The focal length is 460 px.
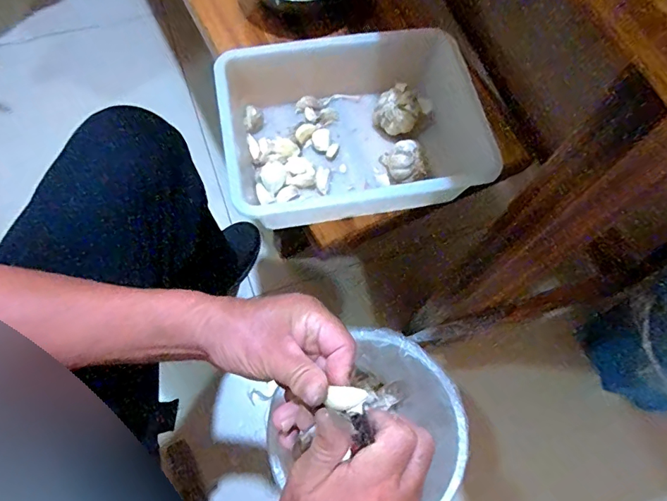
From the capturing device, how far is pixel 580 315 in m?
0.850

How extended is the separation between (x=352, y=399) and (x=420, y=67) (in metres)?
0.412

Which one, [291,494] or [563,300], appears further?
[563,300]

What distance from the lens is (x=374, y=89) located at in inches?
22.14

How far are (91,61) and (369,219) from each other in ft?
3.281

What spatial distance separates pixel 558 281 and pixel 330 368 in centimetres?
70.3

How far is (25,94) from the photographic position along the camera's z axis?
1087 mm

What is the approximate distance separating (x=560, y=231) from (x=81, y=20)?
1.275m

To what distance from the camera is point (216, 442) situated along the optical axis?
0.778 meters

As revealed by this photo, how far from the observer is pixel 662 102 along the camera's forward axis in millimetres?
739

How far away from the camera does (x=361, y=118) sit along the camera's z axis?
21.90 inches

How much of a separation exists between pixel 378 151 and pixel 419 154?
2.31 inches

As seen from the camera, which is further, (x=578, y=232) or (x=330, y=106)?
(x=578, y=232)

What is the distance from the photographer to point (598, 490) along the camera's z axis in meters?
0.798

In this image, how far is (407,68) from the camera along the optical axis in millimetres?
545

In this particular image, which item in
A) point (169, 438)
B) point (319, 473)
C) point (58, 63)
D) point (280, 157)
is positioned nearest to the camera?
point (319, 473)

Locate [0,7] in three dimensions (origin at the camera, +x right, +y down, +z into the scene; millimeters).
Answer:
(-891, -650, 1220)

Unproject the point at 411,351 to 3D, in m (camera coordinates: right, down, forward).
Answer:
(0.100, 0.129, 0.585)

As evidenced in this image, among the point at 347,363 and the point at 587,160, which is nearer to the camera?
the point at 347,363

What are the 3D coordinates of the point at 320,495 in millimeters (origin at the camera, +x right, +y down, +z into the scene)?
(-8, 145, 270)

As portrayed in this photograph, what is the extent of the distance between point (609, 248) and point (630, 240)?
0.035 meters

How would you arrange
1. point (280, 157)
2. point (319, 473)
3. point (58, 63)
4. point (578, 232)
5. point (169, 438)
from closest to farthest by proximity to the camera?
point (319, 473)
point (280, 157)
point (169, 438)
point (578, 232)
point (58, 63)

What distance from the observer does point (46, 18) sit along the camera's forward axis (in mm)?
1163
